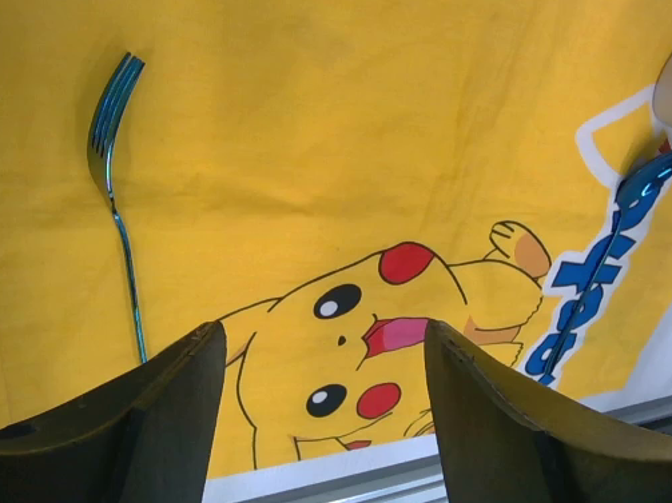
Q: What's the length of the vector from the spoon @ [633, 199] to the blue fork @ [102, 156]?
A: My estimate is 33.7 centimeters.
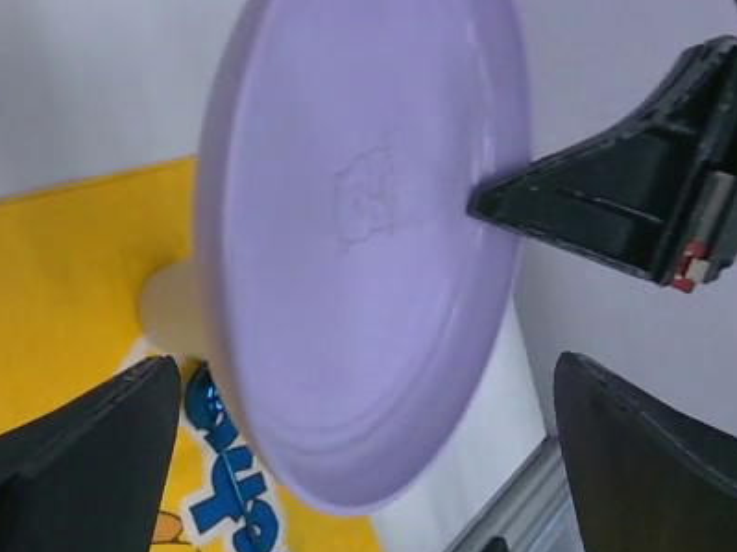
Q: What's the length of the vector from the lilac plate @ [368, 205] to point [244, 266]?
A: My estimate is 7.0 centimeters.
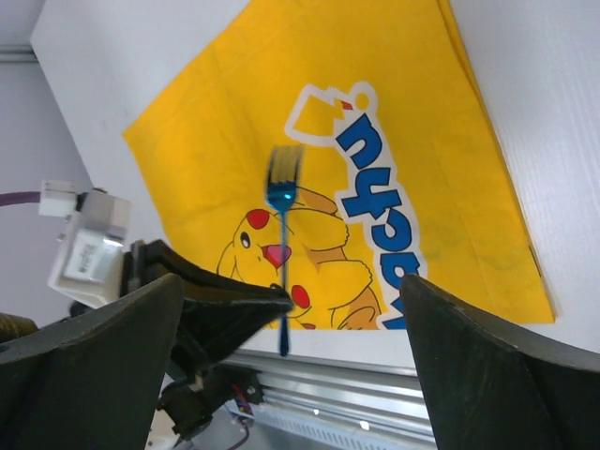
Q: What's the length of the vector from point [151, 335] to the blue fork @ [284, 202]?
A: My estimate is 16.2 centimeters.
